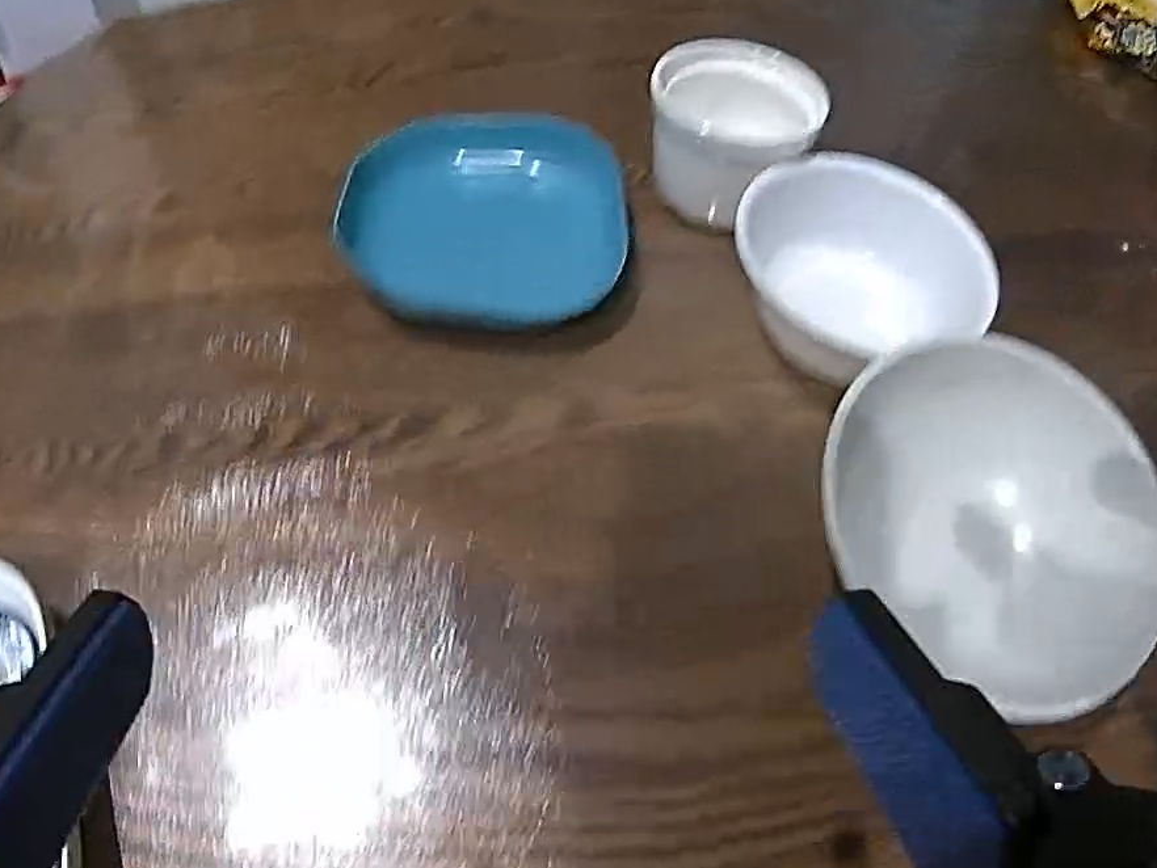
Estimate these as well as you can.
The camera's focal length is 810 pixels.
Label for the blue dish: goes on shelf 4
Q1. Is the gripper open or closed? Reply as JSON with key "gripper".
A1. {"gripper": "open"}

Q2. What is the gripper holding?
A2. Nothing

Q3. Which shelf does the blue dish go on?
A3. The blue dish goes on shelf 4.

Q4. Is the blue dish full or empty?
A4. Empty

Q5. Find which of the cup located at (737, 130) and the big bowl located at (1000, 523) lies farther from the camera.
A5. I'd go with the cup.

